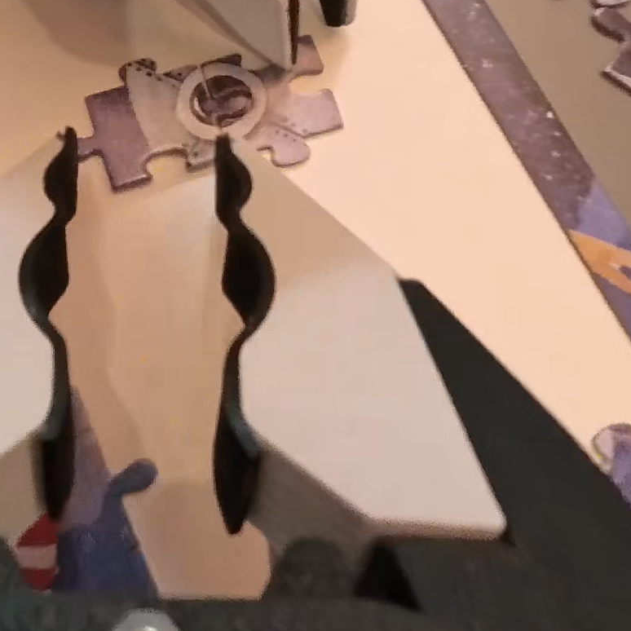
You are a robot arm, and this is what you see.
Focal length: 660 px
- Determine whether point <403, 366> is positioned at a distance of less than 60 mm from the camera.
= no
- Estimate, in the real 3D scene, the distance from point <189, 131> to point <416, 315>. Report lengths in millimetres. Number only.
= 95
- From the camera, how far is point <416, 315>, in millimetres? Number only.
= 94
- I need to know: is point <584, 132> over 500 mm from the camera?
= no
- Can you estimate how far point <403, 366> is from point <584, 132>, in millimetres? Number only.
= 128
